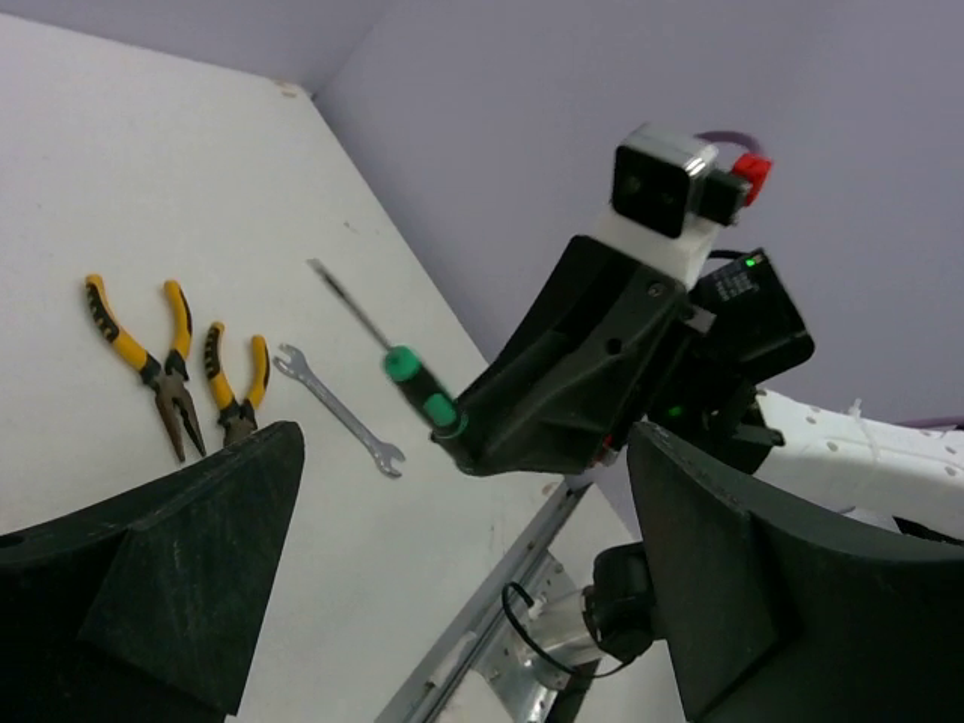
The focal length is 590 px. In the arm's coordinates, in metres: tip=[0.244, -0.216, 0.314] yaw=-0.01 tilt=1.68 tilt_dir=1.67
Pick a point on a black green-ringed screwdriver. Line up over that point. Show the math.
Black green-ringed screwdriver: pixel (416, 383)
Spot straight below the gripper: below the picture
Gap right in the picture ≈ 0.004 m
Gap up in the picture ≈ 0.044 m
Picture right, in the arm's axes = (cos(yaw), sin(yaw)) = (cos(-0.01), sin(-0.01)) = (1.000, -0.010)
Picture up, in the arm's axes = (-sin(yaw), cos(yaw)) = (0.010, 1.000)
Move = gap right × picture right + gap up × picture up = 0.004 × (1.000, -0.010) + 0.044 × (0.010, 1.000) = (0.004, 0.044) m
New position = tip + move = (0.244, -0.216) + (0.004, 0.044) = (0.248, -0.172) m
Length of the move = √(0.004² + 0.044²) = 0.044 m
Already lined up (within 0.02 m)? 0.044 ≥ 0.02, so no
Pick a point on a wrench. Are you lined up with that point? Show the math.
Wrench: pixel (295, 368)
Spot straight below the gripper: below the picture
Gap right in the picture ≈ 0.058 m
Gap up in the picture ≈ 0.319 m
Picture right, in the arm's axes = (cos(yaw), sin(yaw)) = (cos(-0.01), sin(-0.01)) = (1.000, -0.010)
Picture up, in the arm's axes = (-sin(yaw), cos(yaw)) = (0.010, 1.000)
Move = gap right × picture right + gap up × picture up = 0.058 × (1.000, -0.010) + 0.319 × (0.010, 1.000) = (0.061, 0.318) m
New position = tip + move = (0.244, -0.216) + (0.061, 0.318) = (0.305, 0.102) m
Length of the move = √(0.061² + 0.318²) = 0.324 m
Lined up (within 0.02 m)? 0.324 ≥ 0.02, so no
